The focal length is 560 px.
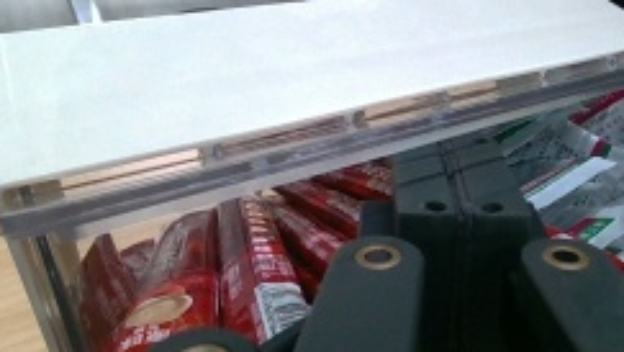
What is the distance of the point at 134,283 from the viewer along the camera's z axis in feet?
0.590

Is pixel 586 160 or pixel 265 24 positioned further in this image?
pixel 586 160

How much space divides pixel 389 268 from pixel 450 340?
2.7 cm

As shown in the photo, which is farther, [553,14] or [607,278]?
[553,14]

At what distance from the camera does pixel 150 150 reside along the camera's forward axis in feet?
0.478

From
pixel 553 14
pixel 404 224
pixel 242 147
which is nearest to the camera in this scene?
pixel 404 224

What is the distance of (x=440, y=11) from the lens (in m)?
0.226

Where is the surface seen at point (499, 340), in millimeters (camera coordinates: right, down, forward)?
(31, 28, 90)

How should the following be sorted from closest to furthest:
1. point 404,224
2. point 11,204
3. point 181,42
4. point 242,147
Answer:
1. point 404,224
2. point 11,204
3. point 242,147
4. point 181,42

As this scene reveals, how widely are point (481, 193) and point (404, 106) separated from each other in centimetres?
9.1

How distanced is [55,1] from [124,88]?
6.317 feet

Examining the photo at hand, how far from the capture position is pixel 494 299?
89mm

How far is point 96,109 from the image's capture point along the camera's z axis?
0.506 feet

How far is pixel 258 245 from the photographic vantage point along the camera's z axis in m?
0.169

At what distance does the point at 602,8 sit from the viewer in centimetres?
25.6

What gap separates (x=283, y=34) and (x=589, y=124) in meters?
0.138

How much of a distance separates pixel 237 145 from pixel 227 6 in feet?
6.504

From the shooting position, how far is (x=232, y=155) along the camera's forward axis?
0.157 metres

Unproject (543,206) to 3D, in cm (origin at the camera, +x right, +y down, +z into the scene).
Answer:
(8.8, 1.2, 20.3)

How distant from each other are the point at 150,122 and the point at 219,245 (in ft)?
0.166

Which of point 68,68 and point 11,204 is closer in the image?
point 11,204

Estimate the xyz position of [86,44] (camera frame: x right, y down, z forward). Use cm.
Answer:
(-6.4, -3.8, 17.5)

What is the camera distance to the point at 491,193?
0.093 metres
